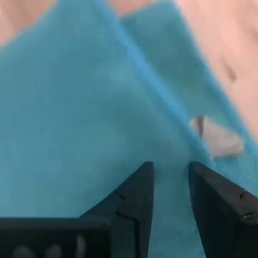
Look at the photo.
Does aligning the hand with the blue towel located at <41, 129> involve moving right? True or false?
false
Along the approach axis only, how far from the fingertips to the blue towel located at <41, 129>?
~2 cm
